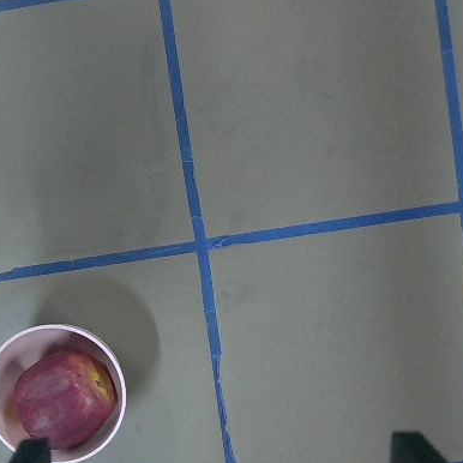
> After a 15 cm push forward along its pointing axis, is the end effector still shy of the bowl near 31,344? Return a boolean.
True
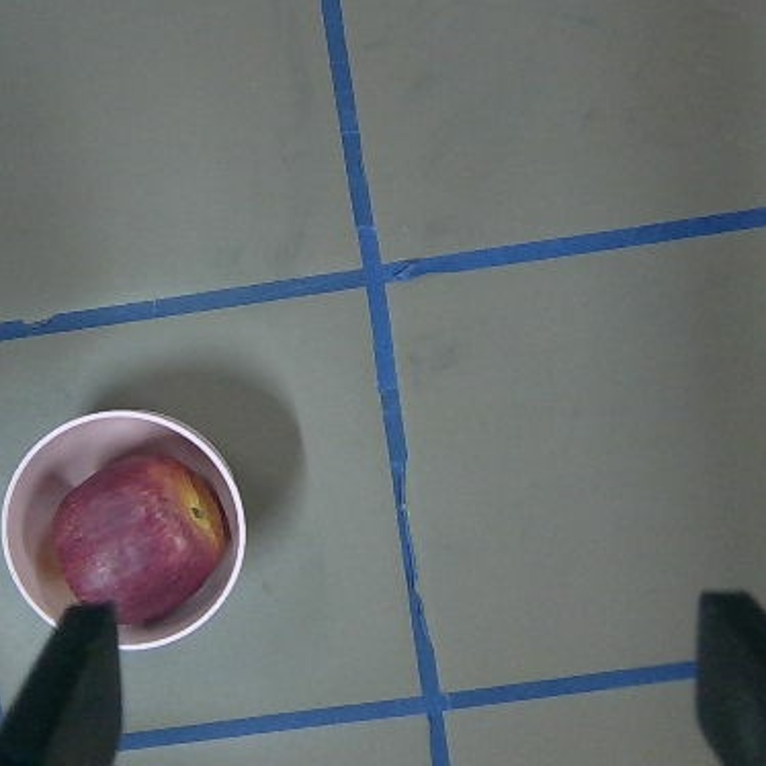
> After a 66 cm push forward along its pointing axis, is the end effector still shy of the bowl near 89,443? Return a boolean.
False
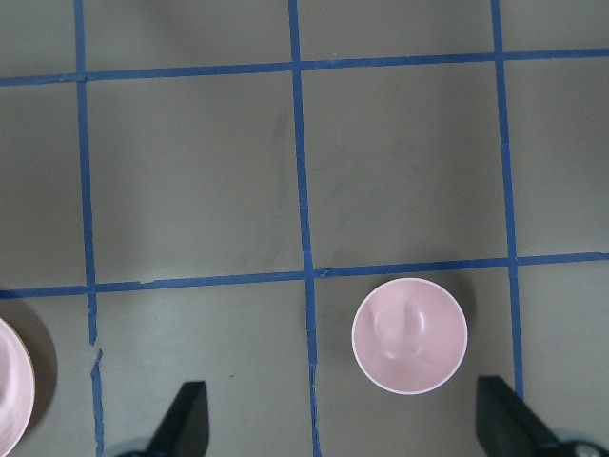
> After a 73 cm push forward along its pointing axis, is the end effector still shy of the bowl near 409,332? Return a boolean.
False
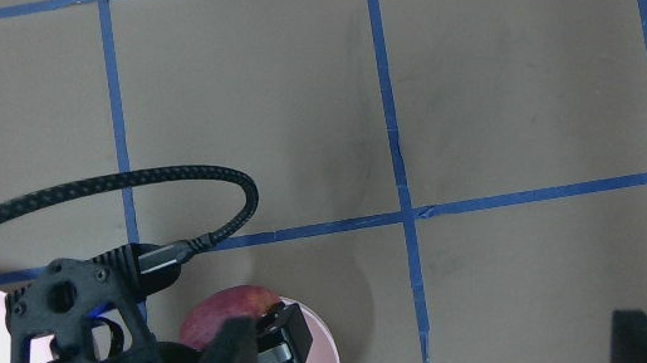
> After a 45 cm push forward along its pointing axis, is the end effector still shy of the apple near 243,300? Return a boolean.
False
